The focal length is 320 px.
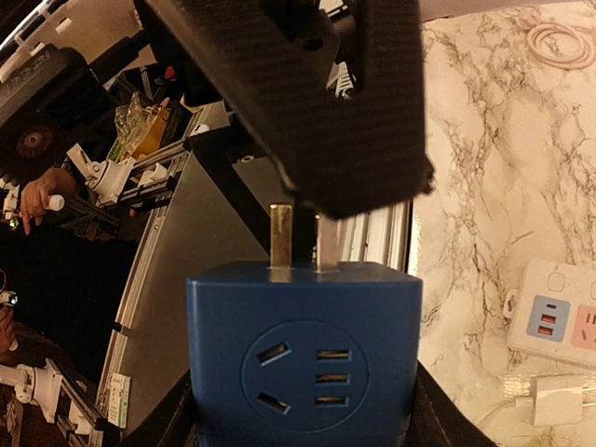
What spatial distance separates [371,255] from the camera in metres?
0.349

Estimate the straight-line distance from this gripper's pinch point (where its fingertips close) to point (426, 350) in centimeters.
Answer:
22.8

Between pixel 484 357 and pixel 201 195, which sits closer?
pixel 484 357

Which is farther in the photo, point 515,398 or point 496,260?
point 496,260

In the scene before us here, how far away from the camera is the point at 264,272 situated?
8.9cm

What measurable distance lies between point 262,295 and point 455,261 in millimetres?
278

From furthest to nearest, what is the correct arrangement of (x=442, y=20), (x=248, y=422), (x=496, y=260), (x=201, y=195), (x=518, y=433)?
(x=201, y=195)
(x=442, y=20)
(x=496, y=260)
(x=518, y=433)
(x=248, y=422)

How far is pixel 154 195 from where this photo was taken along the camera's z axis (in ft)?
2.384

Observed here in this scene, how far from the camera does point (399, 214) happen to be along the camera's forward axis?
1.151 ft

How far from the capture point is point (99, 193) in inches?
33.17

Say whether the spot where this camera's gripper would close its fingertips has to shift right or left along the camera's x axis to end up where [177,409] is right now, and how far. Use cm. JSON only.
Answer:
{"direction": "left", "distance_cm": 3.1}

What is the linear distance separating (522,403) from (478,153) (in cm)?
26.7

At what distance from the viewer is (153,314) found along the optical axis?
0.539m

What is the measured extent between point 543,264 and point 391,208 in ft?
0.603

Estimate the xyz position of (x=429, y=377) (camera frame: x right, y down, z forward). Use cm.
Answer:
(3.9, 4.4, 7.7)

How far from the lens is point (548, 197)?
0.254 meters

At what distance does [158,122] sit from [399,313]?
1.203 meters

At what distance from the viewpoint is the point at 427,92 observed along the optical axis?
0.401 m

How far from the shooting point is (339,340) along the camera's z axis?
0.232 ft

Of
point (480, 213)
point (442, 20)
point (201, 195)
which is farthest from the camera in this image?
point (201, 195)

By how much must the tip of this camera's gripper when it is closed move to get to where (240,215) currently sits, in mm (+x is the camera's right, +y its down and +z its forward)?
(-22, -54, 43)

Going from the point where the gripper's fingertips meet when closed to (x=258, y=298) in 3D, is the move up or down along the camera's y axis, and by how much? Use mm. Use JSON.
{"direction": "up", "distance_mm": 34}

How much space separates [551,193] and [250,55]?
346mm

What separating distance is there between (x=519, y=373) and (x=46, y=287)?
1.109 metres

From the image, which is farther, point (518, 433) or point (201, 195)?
point (201, 195)

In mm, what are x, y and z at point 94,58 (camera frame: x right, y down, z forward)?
(-71, -59, 91)

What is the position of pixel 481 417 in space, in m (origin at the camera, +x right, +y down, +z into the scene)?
(0.167, 0.171, 0.210)
